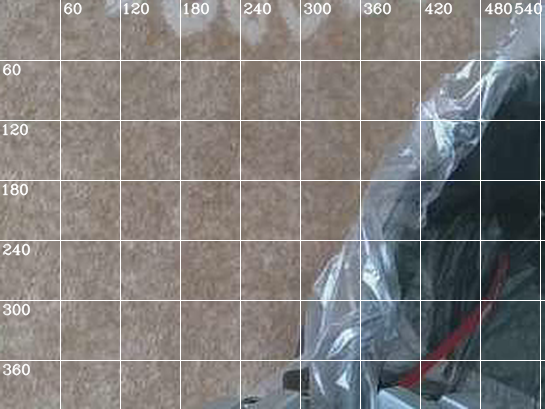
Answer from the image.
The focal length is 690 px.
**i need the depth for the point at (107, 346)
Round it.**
42 centimetres

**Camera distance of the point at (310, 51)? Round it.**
50 centimetres

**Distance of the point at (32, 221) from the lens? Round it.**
44 centimetres

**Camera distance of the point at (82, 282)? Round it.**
43 centimetres

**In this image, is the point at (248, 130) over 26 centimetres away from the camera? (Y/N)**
Y

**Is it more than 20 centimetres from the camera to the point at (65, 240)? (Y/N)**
Y

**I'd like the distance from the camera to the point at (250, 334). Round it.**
44 centimetres

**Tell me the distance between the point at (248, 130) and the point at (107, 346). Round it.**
17 centimetres

